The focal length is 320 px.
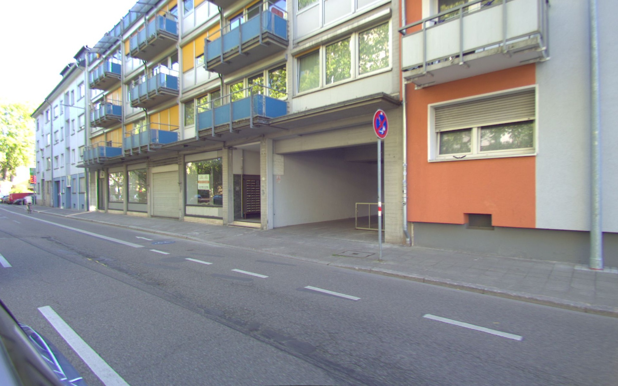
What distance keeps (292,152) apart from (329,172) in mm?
3381

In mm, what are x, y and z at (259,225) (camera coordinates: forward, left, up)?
(12765, 1792, -1276)

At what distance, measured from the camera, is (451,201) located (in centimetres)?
738

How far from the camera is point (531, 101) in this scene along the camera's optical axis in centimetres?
662

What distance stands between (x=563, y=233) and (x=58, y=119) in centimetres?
4440

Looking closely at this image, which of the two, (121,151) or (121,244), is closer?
(121,244)

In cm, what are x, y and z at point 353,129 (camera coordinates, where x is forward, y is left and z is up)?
(1005, -153, 190)

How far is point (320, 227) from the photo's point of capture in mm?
12312

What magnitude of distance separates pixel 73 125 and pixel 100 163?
14.6 meters

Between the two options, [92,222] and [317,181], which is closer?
[317,181]

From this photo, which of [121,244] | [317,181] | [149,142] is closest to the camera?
[121,244]

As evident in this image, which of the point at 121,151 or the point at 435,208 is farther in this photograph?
the point at 121,151

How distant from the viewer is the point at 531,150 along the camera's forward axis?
6667 mm

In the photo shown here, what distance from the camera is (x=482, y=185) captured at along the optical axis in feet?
22.8

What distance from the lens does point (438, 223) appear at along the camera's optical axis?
7749 mm

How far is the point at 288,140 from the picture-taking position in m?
12.0

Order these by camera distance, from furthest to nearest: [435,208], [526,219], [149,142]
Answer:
[149,142], [435,208], [526,219]

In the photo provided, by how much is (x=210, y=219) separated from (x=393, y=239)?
9107 mm

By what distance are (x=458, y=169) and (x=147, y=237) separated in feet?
34.8

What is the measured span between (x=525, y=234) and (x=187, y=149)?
46.9 feet

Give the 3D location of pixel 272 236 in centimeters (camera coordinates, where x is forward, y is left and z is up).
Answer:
(1070, 105, -145)

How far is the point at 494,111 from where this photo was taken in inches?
278

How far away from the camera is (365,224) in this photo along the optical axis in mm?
13273
